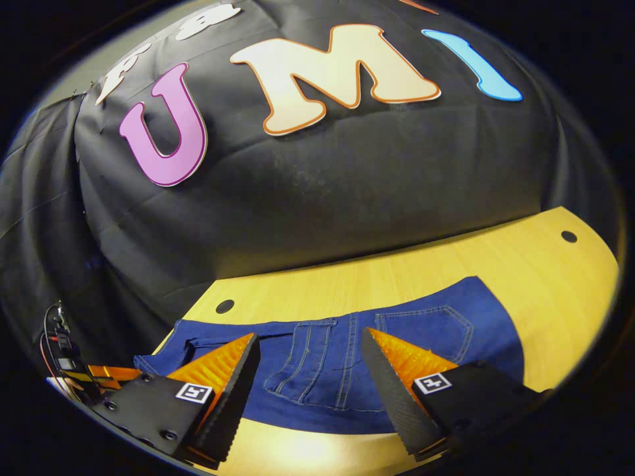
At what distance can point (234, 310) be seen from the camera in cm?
41.3

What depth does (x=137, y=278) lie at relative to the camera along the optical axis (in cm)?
58.4

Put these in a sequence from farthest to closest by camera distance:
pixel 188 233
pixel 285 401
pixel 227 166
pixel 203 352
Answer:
pixel 188 233
pixel 227 166
pixel 203 352
pixel 285 401

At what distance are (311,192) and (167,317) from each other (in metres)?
0.810

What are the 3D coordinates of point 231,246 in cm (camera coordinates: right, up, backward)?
(-21.4, -2.4, -49.4)

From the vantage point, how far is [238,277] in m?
0.547

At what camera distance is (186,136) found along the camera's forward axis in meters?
0.351

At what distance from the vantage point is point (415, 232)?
43.2cm

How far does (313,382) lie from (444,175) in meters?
0.461

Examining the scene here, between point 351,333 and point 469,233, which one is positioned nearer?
point 351,333

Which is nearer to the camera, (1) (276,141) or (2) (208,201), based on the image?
(1) (276,141)

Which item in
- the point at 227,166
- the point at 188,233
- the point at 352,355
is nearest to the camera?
the point at 352,355

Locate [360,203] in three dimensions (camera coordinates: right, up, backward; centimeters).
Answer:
(8.6, 7.9, -41.3)

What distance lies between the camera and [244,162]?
15.16 inches

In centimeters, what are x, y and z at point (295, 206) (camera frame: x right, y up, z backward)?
(-4.5, 7.3, -42.8)

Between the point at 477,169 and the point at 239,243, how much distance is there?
58.6 cm

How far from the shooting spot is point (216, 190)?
418 millimetres

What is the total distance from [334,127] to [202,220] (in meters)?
0.379

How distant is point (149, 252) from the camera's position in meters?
0.525

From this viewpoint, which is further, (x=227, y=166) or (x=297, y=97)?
(x=227, y=166)

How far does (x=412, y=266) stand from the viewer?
391 millimetres

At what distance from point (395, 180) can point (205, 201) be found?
16.32 inches

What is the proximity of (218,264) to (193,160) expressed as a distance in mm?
315
